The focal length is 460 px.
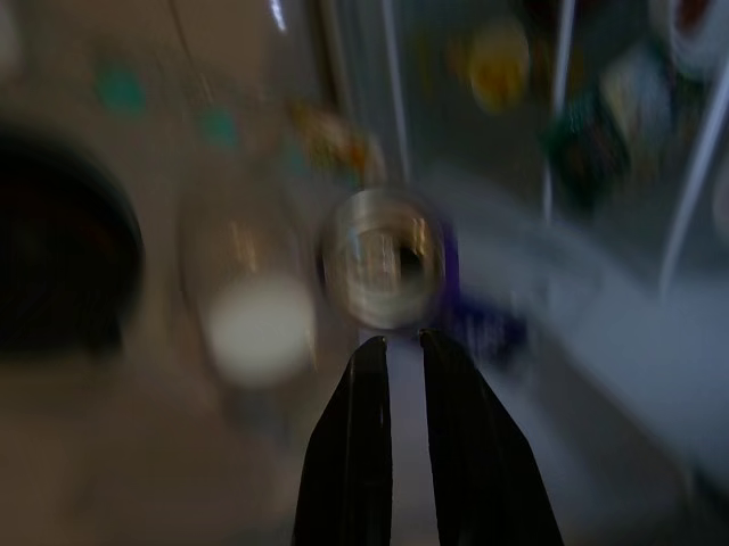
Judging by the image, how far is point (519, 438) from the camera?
76 millimetres

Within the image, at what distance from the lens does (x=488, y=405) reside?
0.08 m

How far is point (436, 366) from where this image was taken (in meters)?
0.09

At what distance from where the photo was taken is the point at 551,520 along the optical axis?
2.57 inches

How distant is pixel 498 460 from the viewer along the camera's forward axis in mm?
71

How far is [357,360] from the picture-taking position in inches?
3.74

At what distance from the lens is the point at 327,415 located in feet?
0.27

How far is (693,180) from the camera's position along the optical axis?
32.2cm

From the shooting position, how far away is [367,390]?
0.08m
